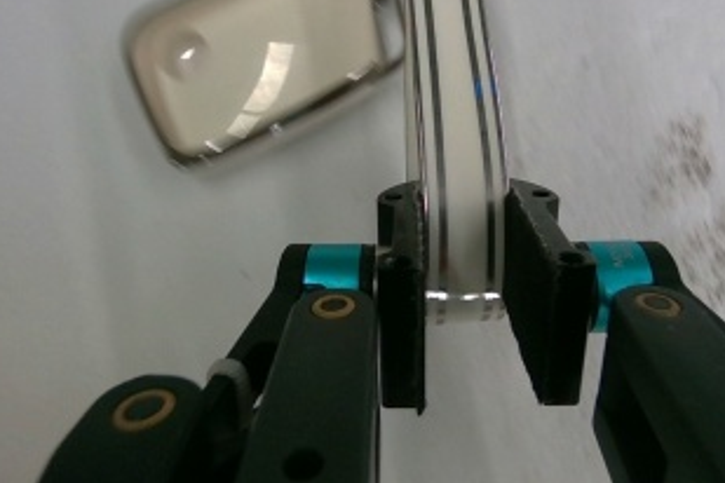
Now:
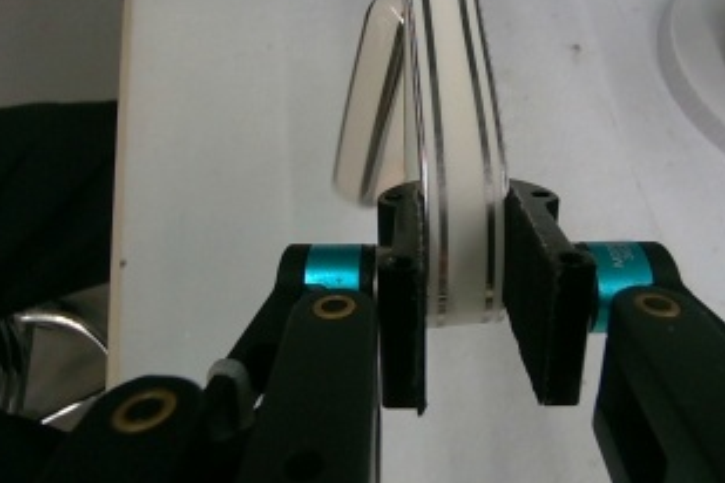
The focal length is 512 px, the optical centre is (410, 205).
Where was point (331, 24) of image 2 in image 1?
out of view
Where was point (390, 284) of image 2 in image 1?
on the gripper
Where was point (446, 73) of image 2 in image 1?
moved
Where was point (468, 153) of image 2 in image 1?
moved
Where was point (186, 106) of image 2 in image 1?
out of view
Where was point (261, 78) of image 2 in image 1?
out of view
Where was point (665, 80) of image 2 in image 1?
out of view
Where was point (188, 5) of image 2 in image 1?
out of view
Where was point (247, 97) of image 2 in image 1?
out of view
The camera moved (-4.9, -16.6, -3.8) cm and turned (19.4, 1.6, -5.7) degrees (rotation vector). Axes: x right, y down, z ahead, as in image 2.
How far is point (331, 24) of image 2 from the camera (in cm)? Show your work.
In image 1: out of view, so can't triangulate
Depth by eye: about 30.3 cm
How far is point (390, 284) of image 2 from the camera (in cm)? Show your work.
In image 1: it moves with the camera, so can't triangulate
Depth by eye: about 7.3 cm
